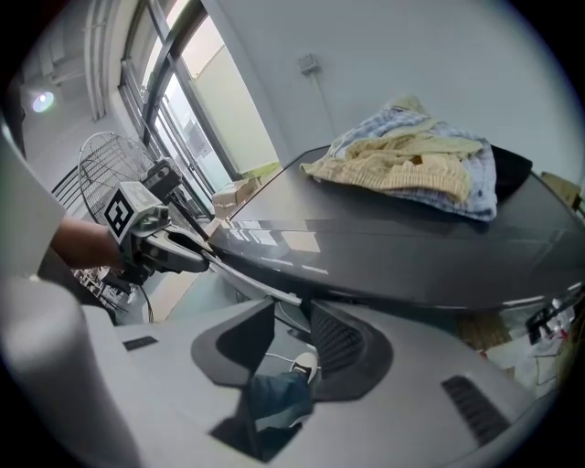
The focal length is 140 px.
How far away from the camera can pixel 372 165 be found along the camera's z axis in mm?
121

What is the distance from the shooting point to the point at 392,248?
8.6 cm

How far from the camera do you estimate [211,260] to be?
19.3cm

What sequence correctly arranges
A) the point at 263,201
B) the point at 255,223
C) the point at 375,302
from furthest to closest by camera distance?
the point at 263,201, the point at 255,223, the point at 375,302

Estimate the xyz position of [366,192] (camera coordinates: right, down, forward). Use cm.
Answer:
(8.6, -4.7, 14.5)

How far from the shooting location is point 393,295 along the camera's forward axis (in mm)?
65

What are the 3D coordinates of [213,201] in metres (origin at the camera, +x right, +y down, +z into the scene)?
(-0.873, -0.348, 1.392)

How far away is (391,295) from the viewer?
65mm

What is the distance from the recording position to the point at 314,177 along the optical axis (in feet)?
0.725

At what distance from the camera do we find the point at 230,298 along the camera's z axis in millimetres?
1198

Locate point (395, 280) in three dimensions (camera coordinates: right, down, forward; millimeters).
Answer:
(62, 29, 70)

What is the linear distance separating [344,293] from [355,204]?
95 millimetres

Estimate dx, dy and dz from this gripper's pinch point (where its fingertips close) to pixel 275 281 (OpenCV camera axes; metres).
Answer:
(-0.009, -0.007, 0.019)

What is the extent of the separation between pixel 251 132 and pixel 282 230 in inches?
55.45

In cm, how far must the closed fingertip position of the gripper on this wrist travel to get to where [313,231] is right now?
6.7

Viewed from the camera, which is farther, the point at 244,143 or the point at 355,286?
the point at 244,143

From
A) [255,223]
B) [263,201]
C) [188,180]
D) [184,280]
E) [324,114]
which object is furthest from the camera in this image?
[188,180]

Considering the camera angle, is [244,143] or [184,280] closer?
[244,143]

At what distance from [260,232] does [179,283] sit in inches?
90.67

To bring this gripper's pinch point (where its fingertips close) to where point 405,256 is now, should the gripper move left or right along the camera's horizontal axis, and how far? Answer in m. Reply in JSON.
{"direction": "right", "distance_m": 0.083}

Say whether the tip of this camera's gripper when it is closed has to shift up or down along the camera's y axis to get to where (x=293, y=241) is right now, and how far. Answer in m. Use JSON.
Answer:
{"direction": "up", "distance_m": 0.044}

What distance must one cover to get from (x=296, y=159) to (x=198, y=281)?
73.27 inches

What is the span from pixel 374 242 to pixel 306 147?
800 mm

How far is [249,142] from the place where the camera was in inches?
47.53

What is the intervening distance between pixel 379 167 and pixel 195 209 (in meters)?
3.818

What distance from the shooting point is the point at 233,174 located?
156.2 cm

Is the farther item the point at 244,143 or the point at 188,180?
the point at 188,180
